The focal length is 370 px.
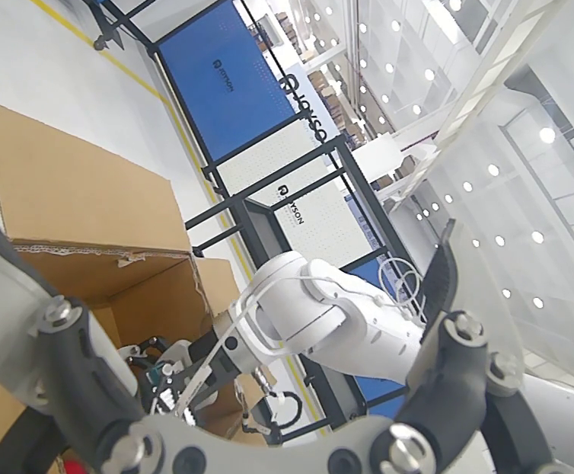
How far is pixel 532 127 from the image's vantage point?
16.435ft

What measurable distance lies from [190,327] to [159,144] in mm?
2480

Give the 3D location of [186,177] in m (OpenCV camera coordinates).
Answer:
(-0.814, -0.475, 2.884)

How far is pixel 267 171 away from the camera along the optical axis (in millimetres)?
3265

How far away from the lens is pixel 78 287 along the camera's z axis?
434 mm

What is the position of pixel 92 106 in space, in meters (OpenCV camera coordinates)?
(-1.141, -0.763, 2.014)

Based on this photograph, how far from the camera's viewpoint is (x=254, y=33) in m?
3.434

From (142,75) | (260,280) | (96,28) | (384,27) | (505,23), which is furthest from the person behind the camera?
(384,27)

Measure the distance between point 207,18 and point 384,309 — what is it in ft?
12.592

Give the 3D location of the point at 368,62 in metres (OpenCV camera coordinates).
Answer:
(1.321, -2.800, 5.684)

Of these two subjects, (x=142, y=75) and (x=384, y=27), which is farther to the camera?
(x=384, y=27)

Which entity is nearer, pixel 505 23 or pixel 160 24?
pixel 160 24

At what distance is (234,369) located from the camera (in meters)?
0.386

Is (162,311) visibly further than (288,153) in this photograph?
No

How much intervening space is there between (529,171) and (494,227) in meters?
1.204

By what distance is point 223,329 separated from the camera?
0.400m

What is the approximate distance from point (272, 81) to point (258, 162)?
77.4 cm

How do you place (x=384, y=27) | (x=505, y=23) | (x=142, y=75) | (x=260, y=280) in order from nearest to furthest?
(x=260, y=280) → (x=142, y=75) → (x=505, y=23) → (x=384, y=27)

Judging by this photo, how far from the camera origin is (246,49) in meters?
3.316

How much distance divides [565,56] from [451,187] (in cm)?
252.2

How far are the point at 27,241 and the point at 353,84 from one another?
5997 millimetres

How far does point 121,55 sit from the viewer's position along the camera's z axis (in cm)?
274.1

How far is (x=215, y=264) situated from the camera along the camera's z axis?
60.4 centimetres
